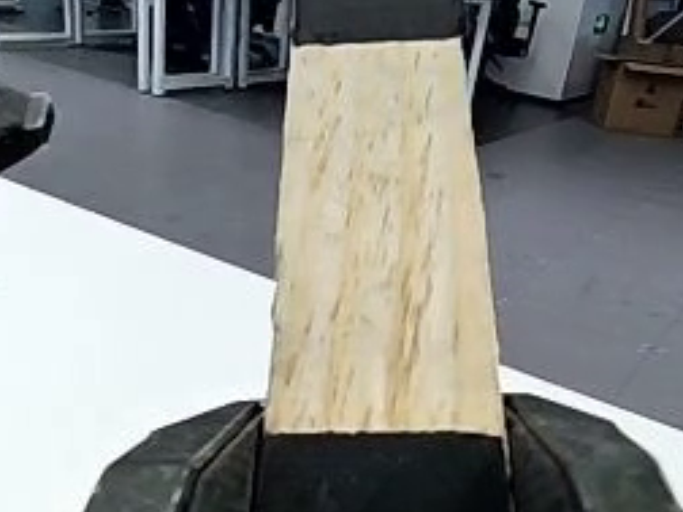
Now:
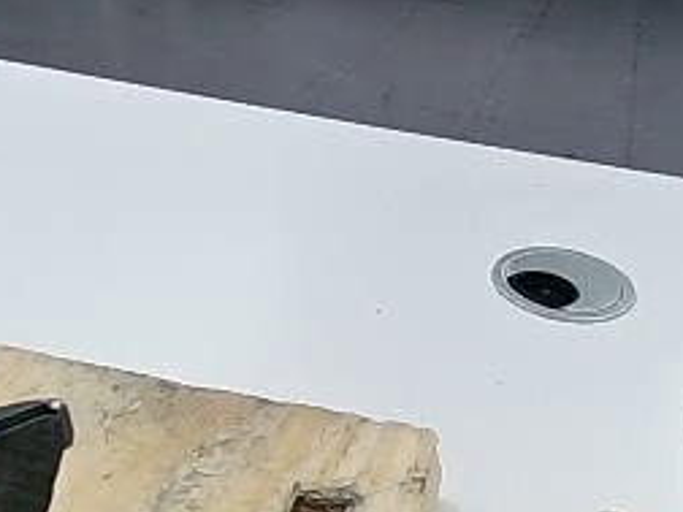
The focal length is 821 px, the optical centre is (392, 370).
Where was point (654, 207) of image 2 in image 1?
out of view
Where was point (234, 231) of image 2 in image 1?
out of view
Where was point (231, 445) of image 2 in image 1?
out of view
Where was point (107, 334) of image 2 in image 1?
out of view
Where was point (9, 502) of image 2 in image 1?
on the gripper
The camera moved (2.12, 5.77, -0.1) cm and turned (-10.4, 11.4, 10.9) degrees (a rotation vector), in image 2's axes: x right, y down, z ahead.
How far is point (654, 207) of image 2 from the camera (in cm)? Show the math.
In image 1: out of view, so can't triangulate
Depth ≈ 40.3 cm
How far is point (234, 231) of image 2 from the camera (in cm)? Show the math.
In image 1: out of view, so can't triangulate
Depth ≈ 35.7 cm
